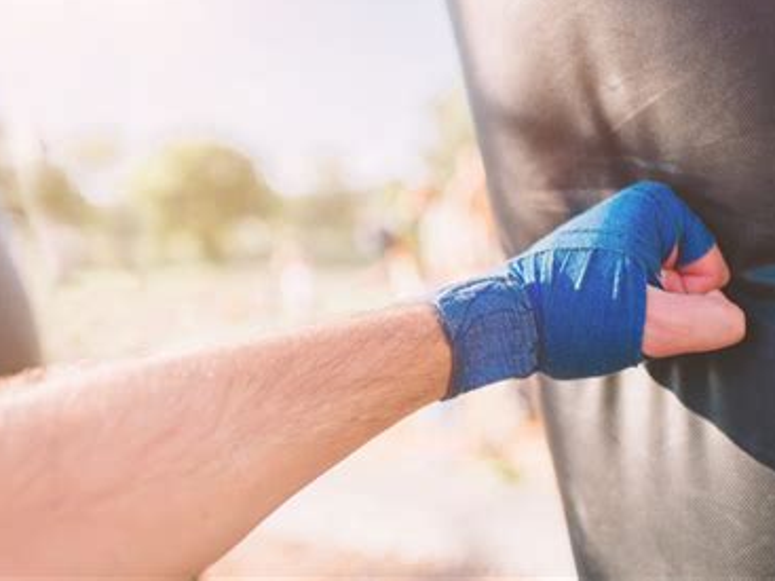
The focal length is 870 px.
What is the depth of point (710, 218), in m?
0.532
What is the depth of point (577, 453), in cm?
64.0
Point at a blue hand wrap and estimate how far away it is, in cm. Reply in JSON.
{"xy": [571, 292], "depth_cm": 49.5}
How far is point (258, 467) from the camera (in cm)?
42.1
